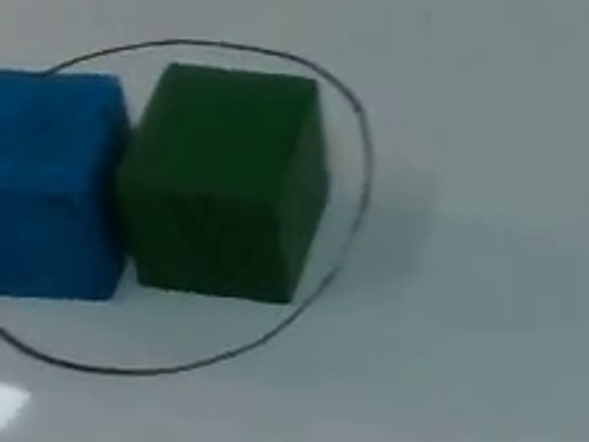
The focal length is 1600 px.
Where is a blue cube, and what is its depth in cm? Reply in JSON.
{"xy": [14, 188], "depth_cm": 46.2}
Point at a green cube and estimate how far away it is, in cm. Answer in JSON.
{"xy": [224, 182], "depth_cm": 45.9}
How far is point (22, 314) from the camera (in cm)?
49.9
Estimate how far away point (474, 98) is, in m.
0.55
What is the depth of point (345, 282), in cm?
50.0
